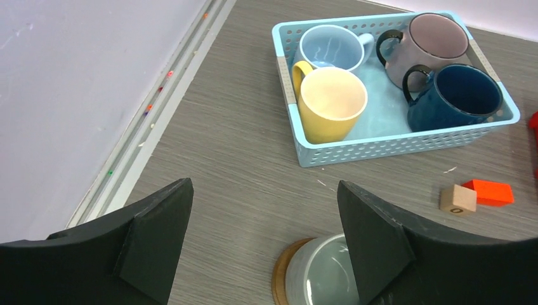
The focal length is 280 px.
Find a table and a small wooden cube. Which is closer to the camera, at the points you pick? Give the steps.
Table: at (241, 140), depth: about 41.3 cm
Small wooden cube: at (458, 199), depth: about 35.4 cm
Comparison: 35.4 < 41.3
Closer to the camera: small wooden cube
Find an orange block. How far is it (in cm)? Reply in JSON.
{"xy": [488, 192], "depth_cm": 36.3}
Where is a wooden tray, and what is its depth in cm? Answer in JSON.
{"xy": [279, 275], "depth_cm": 32.0}
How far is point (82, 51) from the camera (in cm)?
33.8
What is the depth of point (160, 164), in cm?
39.1
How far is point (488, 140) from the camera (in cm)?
42.7
